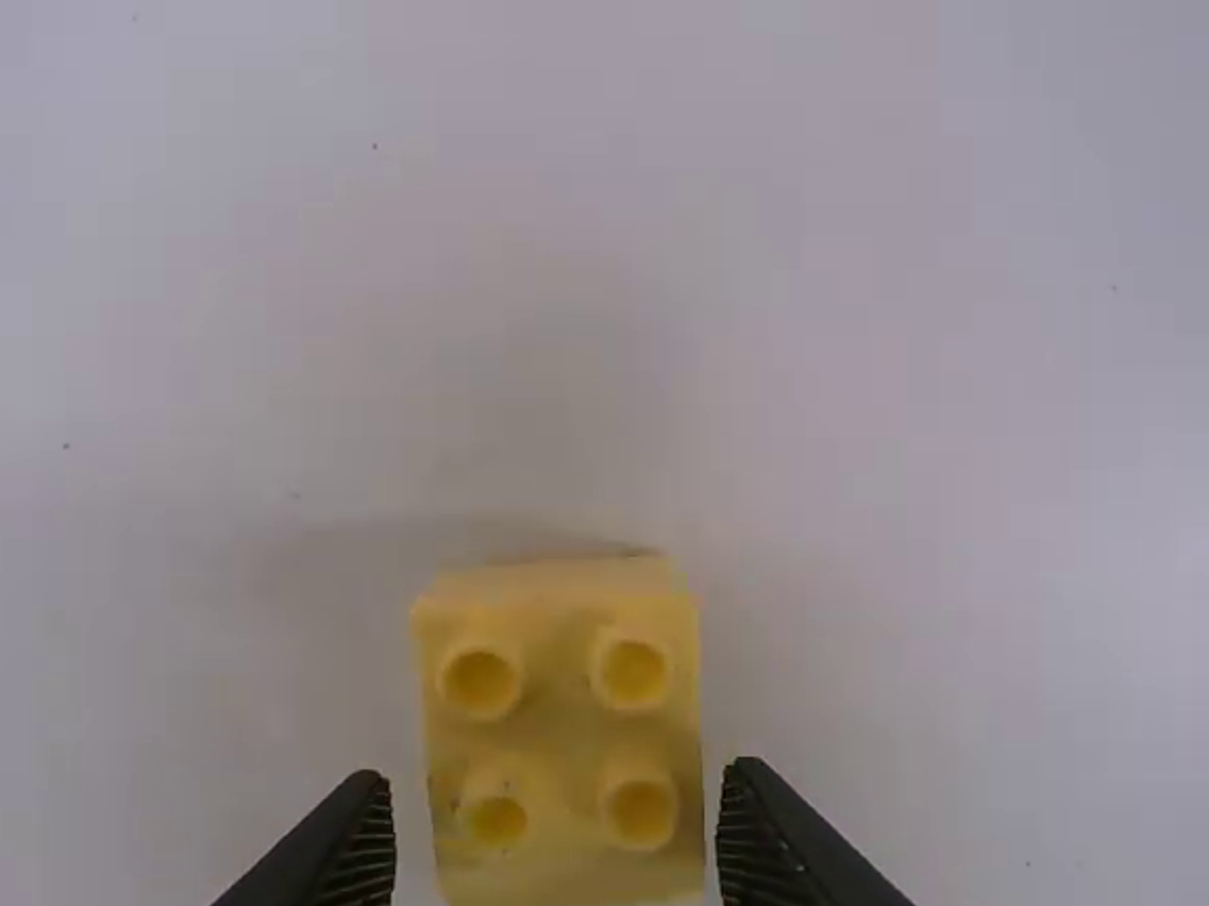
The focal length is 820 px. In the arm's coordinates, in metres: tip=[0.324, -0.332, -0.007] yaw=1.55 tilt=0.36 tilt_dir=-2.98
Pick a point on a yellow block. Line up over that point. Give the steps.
Yellow block: at (562, 736)
Going straight down, the gripper lands at: (558, 810)
Offset right in the picture ≈ 0.001 m
Offset up in the picture ≈ 0.011 m
Picture right, in the arm's axes = (cos(yaw), sin(yaw)) = (cos(1.55), sin(1.55)) = (0.021, 1.000)
Picture up, in the arm's axes = (-sin(yaw), cos(yaw)) = (-1.000, 0.021)
Move = offset right · picture right + offset up · picture up = 0.001 · (0.021, 1.000) + 0.011 · (-1.000, 0.021) = (-0.011, 0.001) m
New position = tip + move = (0.324, -0.332) + (-0.011, 0.001) = (0.313, -0.331) m
Distance to move = √((-0.011)² + 0.001²) = 0.011 m
Lined up already (within 0.02 m)? 0.011 < 0.02, so yes
